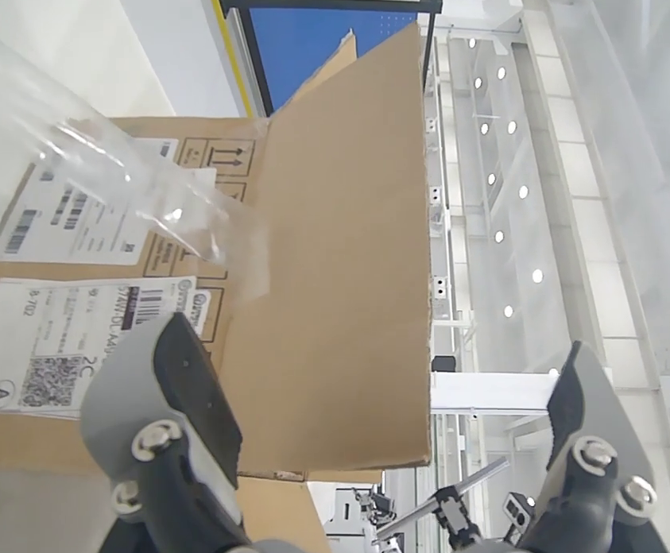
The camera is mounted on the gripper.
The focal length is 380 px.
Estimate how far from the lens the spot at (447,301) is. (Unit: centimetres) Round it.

approx. 651 centimetres

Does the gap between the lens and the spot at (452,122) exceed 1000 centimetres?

nope

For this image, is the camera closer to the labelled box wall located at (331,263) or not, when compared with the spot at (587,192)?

yep

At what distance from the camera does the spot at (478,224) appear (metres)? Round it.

approx. 6.87 metres

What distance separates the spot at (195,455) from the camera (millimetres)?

approx. 81 millimetres

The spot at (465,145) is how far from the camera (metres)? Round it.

approx. 7.24 metres

